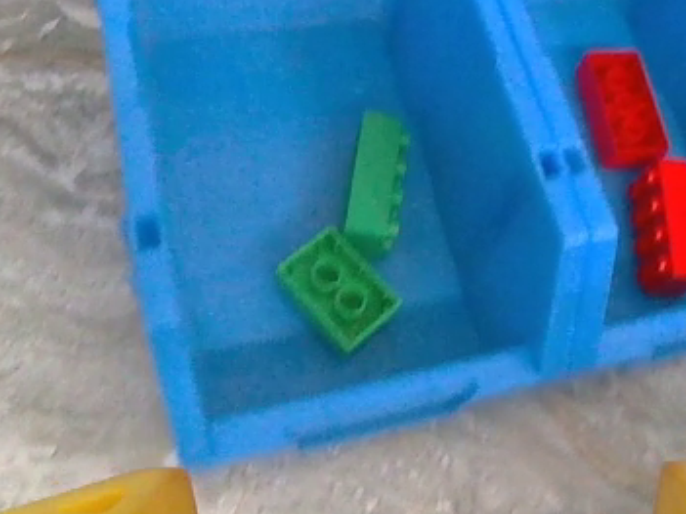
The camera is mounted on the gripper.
[request] Is nudging the red block at [618, 96] to the right in the camera frame the way to close the gap between it and the gripper?
[reply] no
[request] Suppose a haze effect is added that grows stronger toward the bottom of the picture; which of the red block at [618, 96] or the green block at [327, 276] looks hazier?
[reply] the green block
[request] If I'm facing the camera, should I look to my right or left of the green block at [327, 276] to find the red block at [618, 96]?
[reply] left
